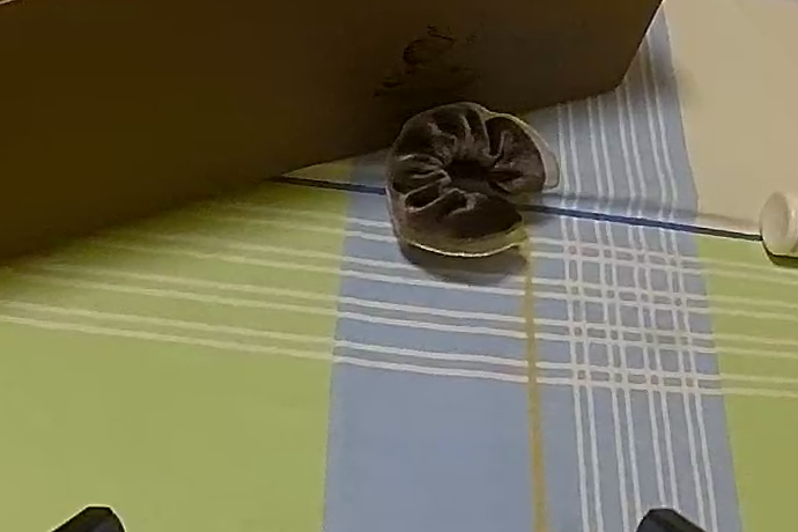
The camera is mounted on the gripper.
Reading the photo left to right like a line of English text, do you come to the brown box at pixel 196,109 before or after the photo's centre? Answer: before
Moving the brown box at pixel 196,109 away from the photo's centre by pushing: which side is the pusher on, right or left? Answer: right
